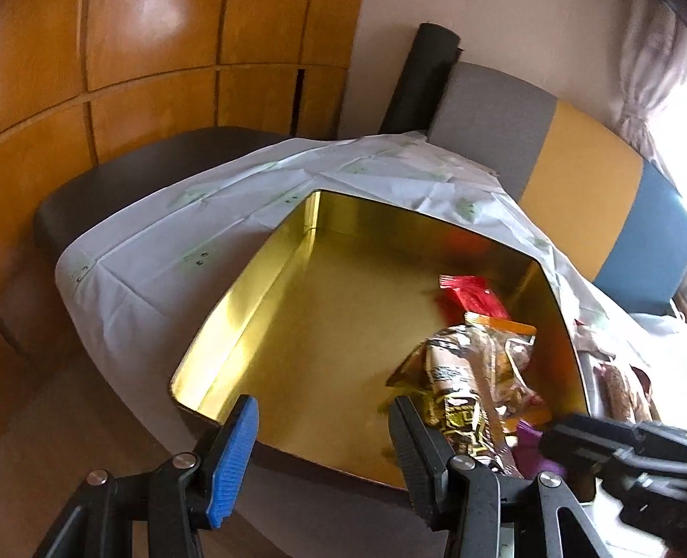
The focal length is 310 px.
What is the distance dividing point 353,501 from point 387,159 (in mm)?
621

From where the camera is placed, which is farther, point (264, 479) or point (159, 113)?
point (159, 113)

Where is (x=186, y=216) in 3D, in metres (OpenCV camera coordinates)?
(-0.192, -0.084, 0.343)

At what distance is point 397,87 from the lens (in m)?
1.037

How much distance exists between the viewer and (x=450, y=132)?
3.066 ft

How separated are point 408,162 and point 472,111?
1.632ft

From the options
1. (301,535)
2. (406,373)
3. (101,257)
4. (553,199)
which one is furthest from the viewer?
(553,199)

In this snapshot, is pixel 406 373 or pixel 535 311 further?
pixel 535 311

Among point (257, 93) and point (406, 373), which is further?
point (257, 93)

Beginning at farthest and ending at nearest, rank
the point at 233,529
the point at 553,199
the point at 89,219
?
the point at 553,199 > the point at 233,529 > the point at 89,219

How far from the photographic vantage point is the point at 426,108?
99.5 centimetres

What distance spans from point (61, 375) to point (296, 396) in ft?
3.318

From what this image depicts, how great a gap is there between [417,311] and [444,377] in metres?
0.104

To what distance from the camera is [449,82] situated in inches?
34.69

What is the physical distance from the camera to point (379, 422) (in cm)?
19.3

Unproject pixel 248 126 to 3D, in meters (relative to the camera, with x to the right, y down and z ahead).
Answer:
(-0.302, -0.520, 0.904)

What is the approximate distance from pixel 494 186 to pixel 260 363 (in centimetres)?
65.4

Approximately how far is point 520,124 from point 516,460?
1.028 metres

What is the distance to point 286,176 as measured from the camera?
0.459m

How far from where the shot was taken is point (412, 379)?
8.35 inches

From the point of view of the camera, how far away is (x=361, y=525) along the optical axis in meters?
0.140

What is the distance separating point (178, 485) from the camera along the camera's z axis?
0.055m

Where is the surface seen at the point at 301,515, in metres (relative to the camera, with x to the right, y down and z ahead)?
(-0.023, 0.141, 0.144)
